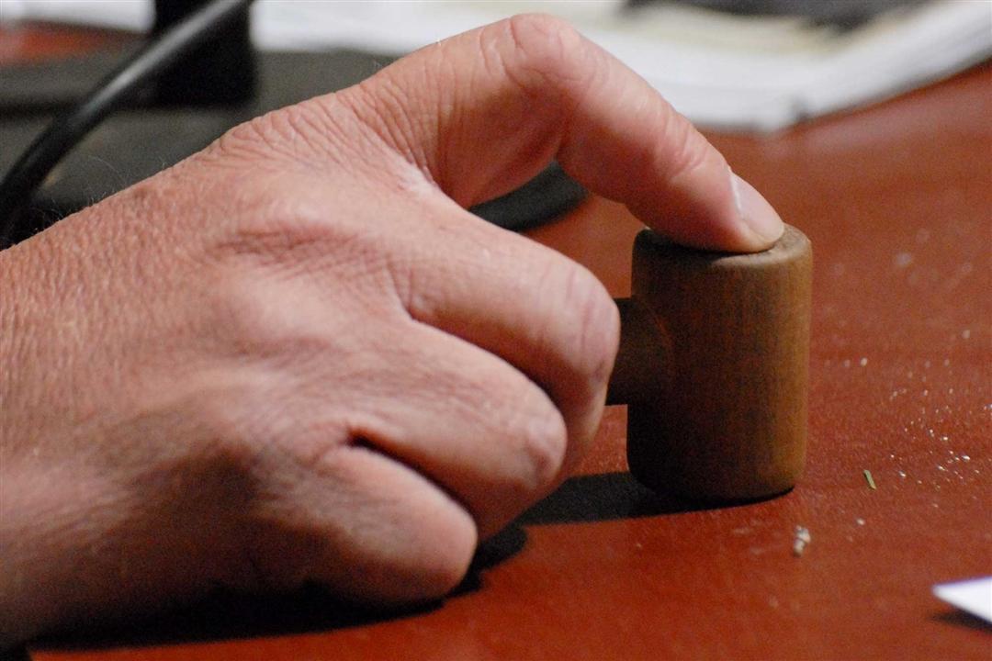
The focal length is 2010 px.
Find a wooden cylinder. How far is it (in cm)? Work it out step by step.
Pixel: (715, 368)
Edges: (711, 500), (719, 252)
Size in the image = sqrt((719 - 711)^2 + (500 - 252)^2) = 248 px
True size ≈ 4.6 cm
Depth = focal length * true size / size in the image = 2010 * 4.6 / 248 = 37.3 cm
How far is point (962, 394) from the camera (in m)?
0.43
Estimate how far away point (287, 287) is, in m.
0.34
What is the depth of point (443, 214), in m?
0.36
